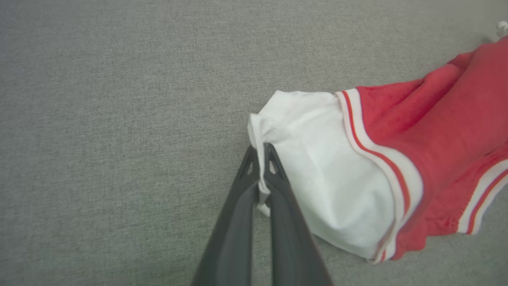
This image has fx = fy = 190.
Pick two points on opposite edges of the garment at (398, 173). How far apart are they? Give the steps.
True span ≈ 13.1 cm
Edges: (378, 86), (416, 250)
Span in the image = √((416 - 378)² + (250 - 86)²) = 168 px
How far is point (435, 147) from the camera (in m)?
0.119
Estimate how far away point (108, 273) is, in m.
0.110
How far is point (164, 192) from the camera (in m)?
0.128
